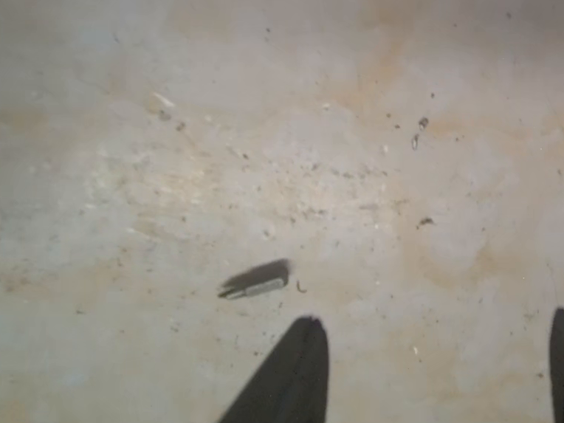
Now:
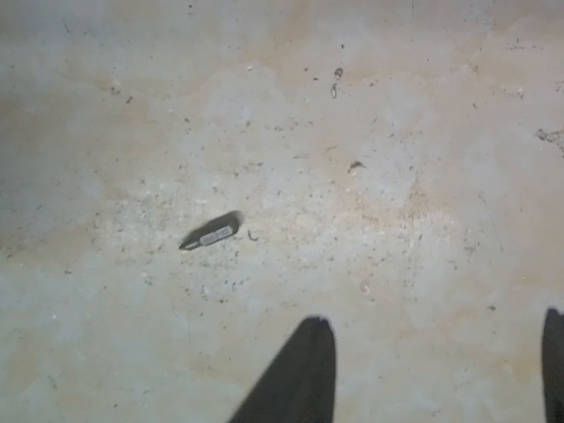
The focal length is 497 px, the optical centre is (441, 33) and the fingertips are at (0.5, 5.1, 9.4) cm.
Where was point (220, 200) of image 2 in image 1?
[270, 246]
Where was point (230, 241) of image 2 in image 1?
[276, 291]
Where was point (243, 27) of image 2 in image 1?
[325, 61]
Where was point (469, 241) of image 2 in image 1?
[529, 308]
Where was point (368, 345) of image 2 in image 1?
[408, 405]
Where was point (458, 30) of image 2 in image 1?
[556, 93]
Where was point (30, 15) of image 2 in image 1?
[70, 15]
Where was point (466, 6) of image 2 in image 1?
out of view
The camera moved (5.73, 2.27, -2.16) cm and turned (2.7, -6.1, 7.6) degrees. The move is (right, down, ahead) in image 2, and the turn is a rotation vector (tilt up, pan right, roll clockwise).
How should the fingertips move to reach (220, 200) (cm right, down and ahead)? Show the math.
In image 1: (270, 246)
Lens distortion: small
Without the rotation = (270, 246) rotated by (-2.7, 6.1, -7.6) degrees = (355, 285)
Parallax in x = 355 - 220 = 135 px
Pixels from centre = 355 - 441 = -86 px
Depth = (focal length × move right - pixels from centre × move ahead) / parallax = (497 × 5.73 - (-86) × (-2.16)) / 135 = (2847.81 - 185.76) / 135 = 2662.05 / 135 = 19.7 cm
Right of the camera ≈ -8.8 cm
Down from the camera ≈ 6.1 cm
From the fingertips = (right, down, depth) - fingertips = (-8.8, 6.1, 19.7) - (0.5, 5.1, 9.4) = (-9.3, 1.0, 10.3) cm
Between the fingers? no
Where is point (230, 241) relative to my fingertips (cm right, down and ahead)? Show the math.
In image 1: (276, 291)
Lens distortion: small
Without the rotation = (276, 291) rotated by (-2.7, 6.1, -7.6) degrees = (366, 331)
Parallax in x = 366 - 230 = 136 px
Pixels from centre = 366 - 441 = -75 px
Depth = (focal length × move right - pixels from centre × move ahead) / parallax = (497 × 5.73 - (-75) × (-2.16)) / 136 = (2847.81 - 162) / 136 = 2685.81 / 136 = 19.7 cm
Right of the camera ≈ -8.4 cm
Down from the camera ≈ 7.7 cm
From the fingertips = (right, down, depth) - fingertips = (-8.4, 7.7, 19.7) - (0.5, 5.1, 9.4) = (-8.9, 2.6, 10.3) cm
Between the fingers? no
